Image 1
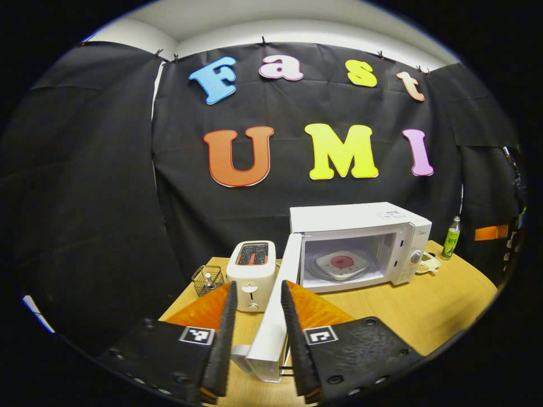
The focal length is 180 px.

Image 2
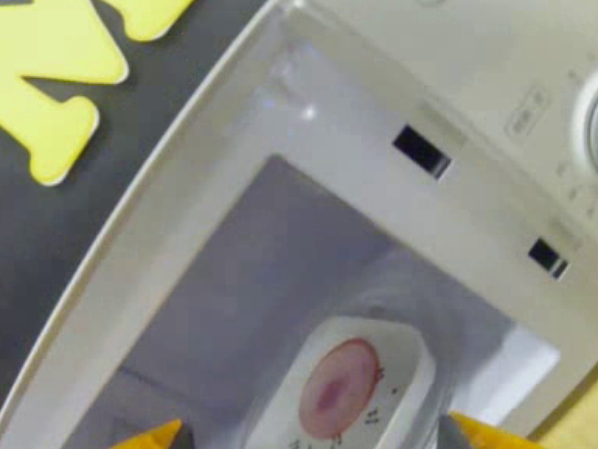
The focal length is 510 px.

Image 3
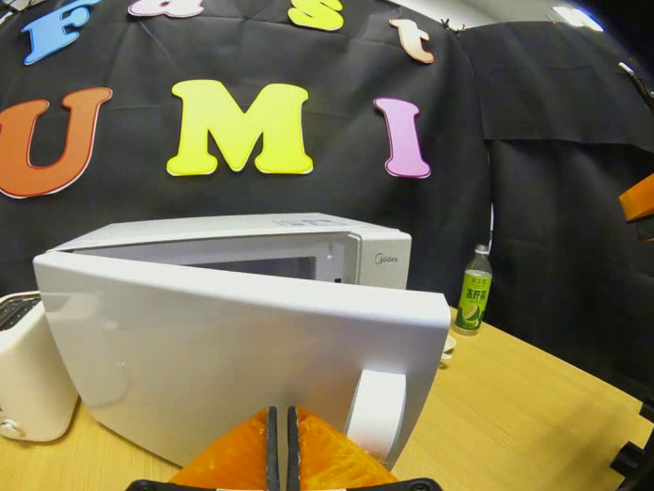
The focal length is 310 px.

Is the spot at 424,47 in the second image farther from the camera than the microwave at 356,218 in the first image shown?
No
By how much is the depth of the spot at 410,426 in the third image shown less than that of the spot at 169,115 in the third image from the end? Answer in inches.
20.8 inches
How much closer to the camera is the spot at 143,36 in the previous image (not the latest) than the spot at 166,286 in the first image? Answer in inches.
6.4 inches
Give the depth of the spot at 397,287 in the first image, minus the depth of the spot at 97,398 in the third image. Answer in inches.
8.5 inches
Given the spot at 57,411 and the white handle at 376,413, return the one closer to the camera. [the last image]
The white handle at 376,413
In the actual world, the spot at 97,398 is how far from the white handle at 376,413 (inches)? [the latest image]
About 9.8 inches
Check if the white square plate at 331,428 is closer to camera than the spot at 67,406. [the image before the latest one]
No
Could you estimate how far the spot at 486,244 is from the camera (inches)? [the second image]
About 7.3 inches
